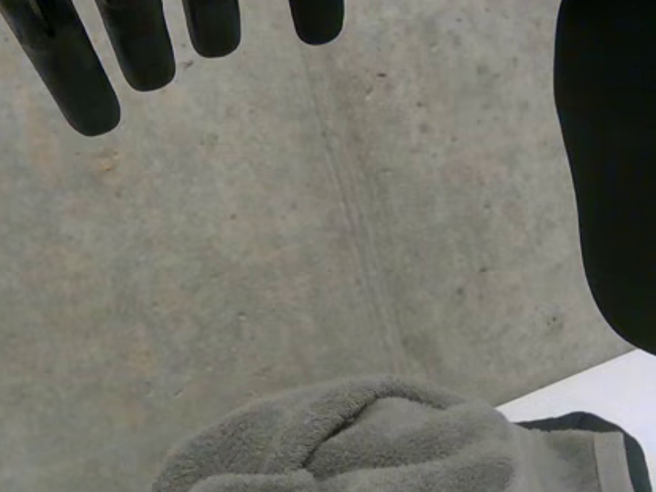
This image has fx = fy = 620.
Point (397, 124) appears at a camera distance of 73 centimetres.
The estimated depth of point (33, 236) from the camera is 64 centimetres.
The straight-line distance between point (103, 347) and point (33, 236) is 14 centimetres.
